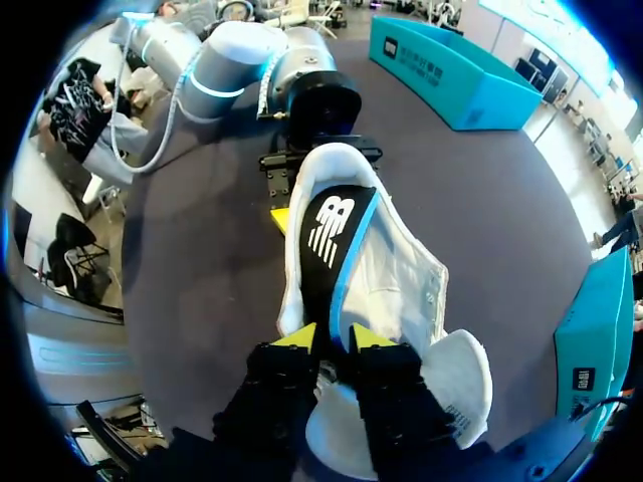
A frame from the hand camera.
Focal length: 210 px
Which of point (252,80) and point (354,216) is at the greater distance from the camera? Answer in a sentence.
For point (252,80) versus point (354,216), the deeper object is point (252,80).
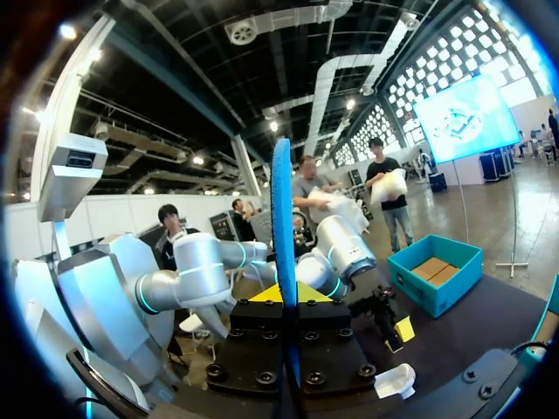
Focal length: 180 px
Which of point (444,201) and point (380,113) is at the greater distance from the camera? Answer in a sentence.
For point (444,201) versus point (380,113), the deeper object is point (380,113).
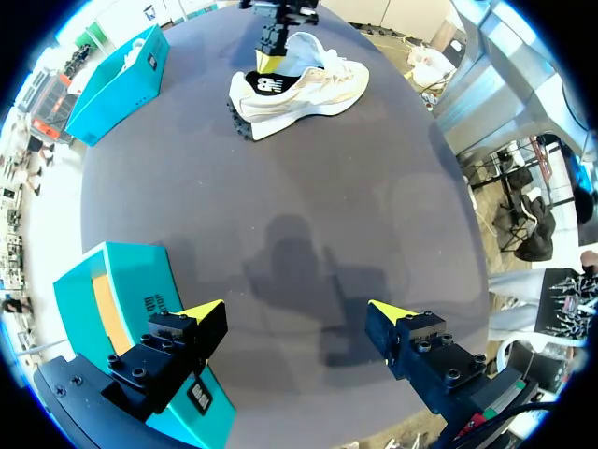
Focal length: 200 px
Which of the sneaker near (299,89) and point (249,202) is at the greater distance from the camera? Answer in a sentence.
For the sneaker near (299,89) versus point (249,202), the deeper object is point (249,202).
